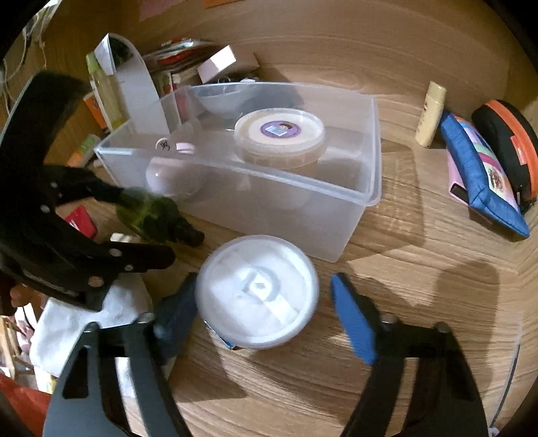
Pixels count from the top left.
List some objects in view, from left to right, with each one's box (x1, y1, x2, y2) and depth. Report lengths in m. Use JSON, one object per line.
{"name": "clear plastic bin", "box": [96, 82, 381, 262], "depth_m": 0.112}
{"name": "round white lidded container", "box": [196, 235, 319, 349], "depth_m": 0.103}
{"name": "round white lidded container", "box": [234, 108, 327, 174], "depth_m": 0.130}

